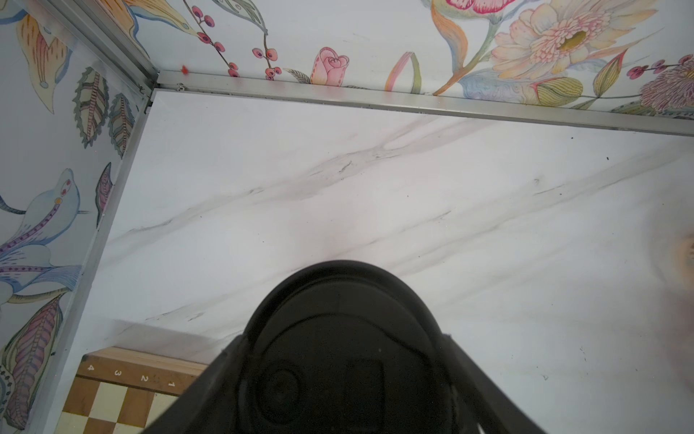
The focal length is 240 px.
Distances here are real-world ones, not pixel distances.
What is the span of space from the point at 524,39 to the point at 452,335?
12.41 inches

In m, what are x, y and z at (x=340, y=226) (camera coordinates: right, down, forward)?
(-0.004, 0.017, 0.282)

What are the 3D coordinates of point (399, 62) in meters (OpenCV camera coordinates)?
(0.072, -0.179, 0.312)

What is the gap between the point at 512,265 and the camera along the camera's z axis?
27.1 cm

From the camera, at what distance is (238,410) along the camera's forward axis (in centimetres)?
8.0

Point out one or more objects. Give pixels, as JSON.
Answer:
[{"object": "black domed lid", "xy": [337, 331]}]

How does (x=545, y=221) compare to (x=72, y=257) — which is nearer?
(x=545, y=221)

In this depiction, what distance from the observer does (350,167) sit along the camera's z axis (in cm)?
30.1

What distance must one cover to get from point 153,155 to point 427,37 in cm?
35.9

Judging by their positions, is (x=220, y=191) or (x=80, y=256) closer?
(x=220, y=191)

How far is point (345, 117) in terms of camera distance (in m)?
0.320

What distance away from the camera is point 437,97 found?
13.58 inches

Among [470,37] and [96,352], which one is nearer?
[96,352]

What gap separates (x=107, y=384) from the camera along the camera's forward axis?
21.6 cm

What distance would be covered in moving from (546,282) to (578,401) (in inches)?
4.16

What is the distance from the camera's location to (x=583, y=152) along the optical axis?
0.307 metres

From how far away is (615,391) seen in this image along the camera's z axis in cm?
24.0

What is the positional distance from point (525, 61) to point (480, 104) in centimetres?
6.1
